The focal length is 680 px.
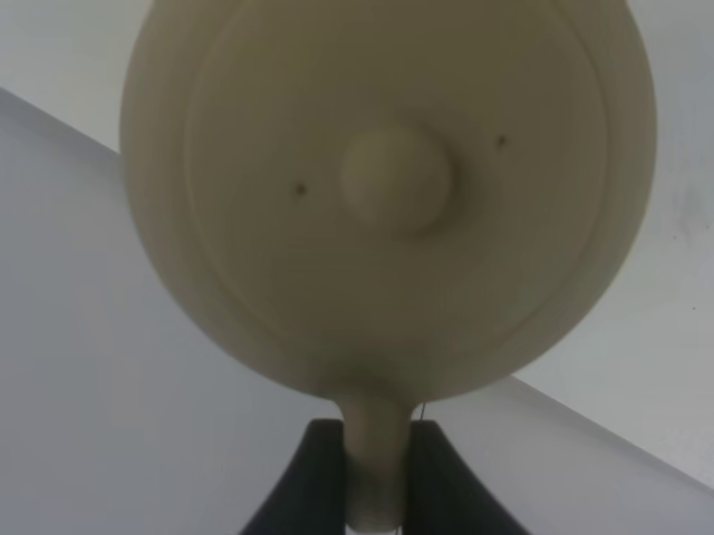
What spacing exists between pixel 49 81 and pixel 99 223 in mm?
81

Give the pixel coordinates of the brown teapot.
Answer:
(385, 190)

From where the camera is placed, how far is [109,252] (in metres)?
0.35

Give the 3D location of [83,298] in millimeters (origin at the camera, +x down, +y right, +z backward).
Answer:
(18, -143, -358)

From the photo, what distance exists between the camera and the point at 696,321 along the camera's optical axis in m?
0.36

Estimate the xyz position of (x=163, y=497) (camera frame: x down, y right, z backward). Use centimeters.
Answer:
(14.5, -12.0, -42.6)

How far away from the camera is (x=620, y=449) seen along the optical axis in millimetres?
437

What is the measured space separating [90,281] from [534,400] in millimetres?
273

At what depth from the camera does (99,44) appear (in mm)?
247

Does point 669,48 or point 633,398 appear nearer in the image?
point 669,48

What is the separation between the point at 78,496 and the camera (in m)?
0.42

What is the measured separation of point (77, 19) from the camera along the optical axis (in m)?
0.24

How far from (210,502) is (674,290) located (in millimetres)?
298

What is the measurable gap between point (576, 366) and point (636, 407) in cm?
5.3

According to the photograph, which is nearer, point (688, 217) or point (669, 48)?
point (669, 48)

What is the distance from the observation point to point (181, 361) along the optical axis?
38.8cm

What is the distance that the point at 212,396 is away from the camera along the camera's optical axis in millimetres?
400

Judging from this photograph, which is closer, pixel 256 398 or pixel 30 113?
pixel 30 113
